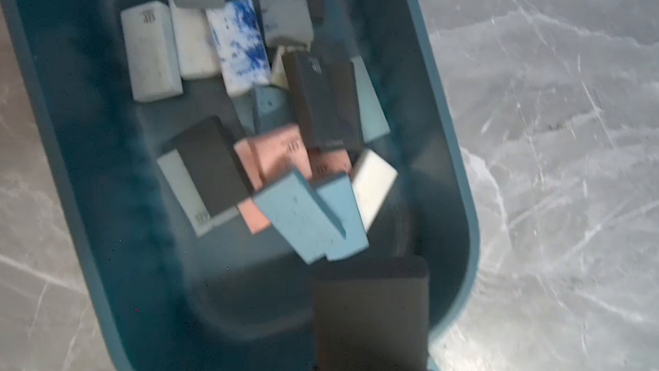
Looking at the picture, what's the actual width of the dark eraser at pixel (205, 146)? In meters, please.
0.027
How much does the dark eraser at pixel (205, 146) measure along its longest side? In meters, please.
0.044
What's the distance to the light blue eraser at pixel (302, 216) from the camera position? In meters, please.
0.189
